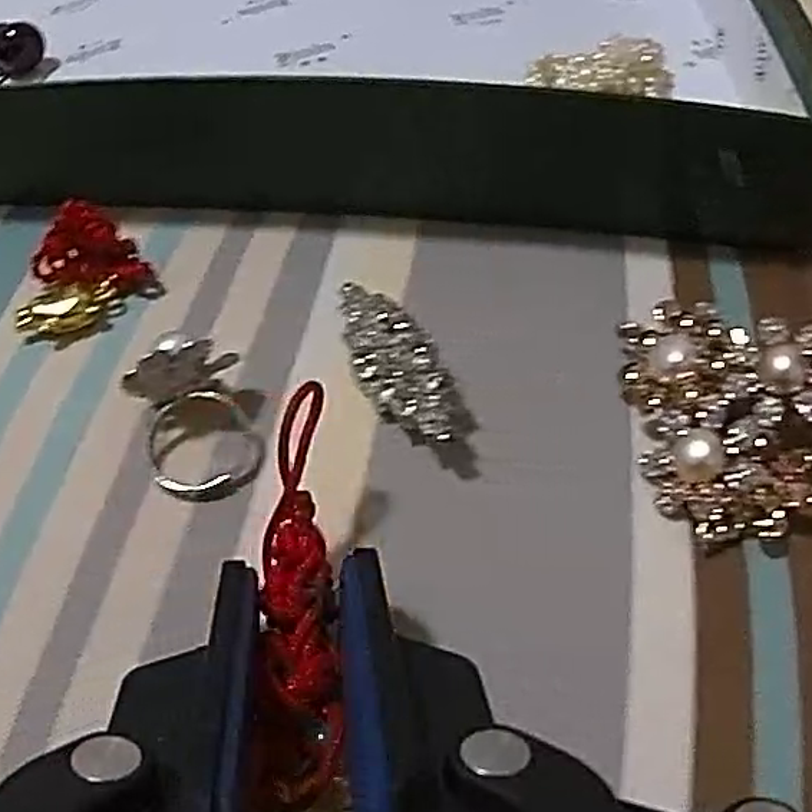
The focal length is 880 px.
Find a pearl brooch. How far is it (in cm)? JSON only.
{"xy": [728, 415], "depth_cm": 13.7}
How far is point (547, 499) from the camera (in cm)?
14.2
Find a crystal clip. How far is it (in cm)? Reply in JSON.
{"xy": [406, 366], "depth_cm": 15.8}
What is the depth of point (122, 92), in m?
0.183
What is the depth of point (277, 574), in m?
0.123
